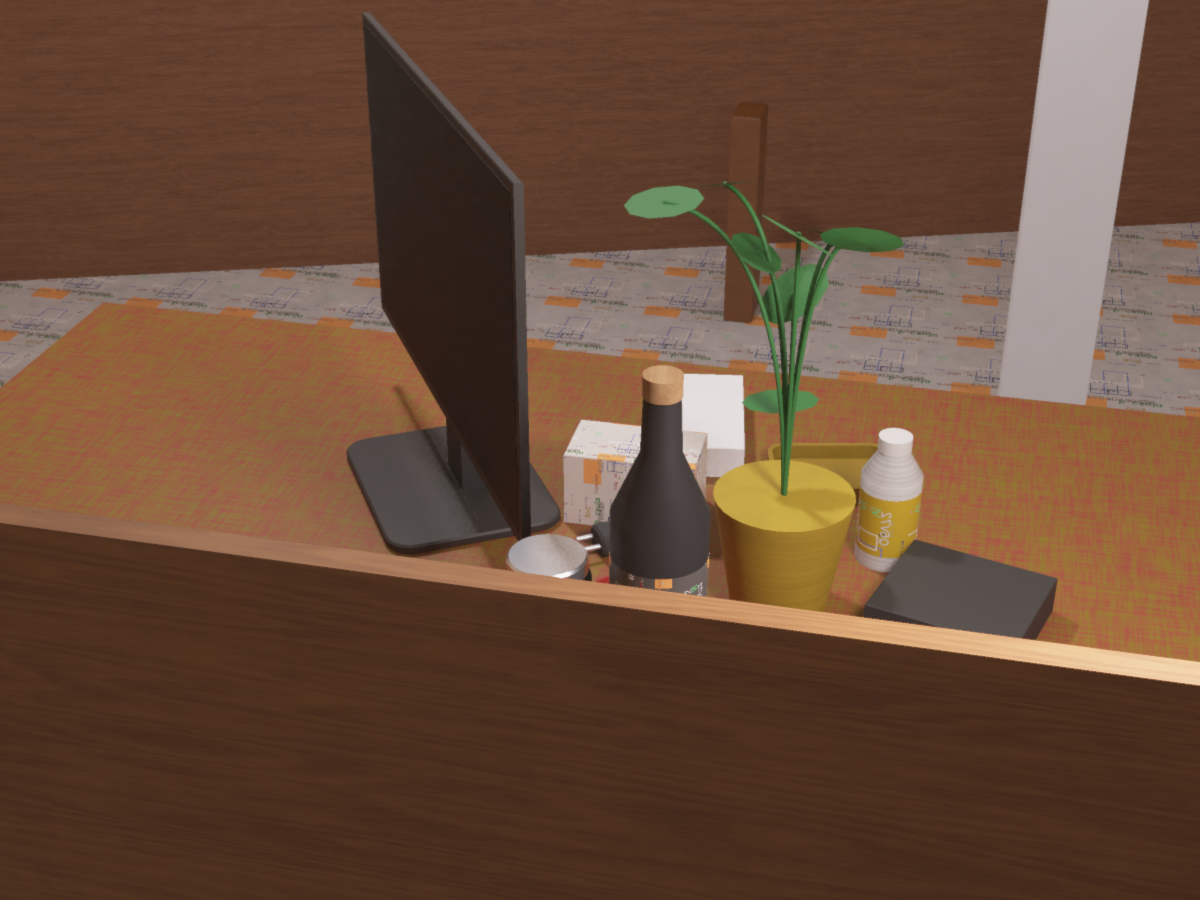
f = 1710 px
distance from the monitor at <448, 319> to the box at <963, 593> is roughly fifty-two centimetres
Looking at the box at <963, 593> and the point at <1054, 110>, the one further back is the point at <1054, 110>.
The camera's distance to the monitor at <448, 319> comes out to one hundred fifty-five centimetres.
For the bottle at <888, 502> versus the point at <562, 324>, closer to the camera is the bottle at <888, 502>.
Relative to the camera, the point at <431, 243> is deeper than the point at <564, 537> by twenty-two centimetres.
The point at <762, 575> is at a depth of one hundred forty-four centimetres.
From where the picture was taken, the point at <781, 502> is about one hundred forty-five centimetres away.
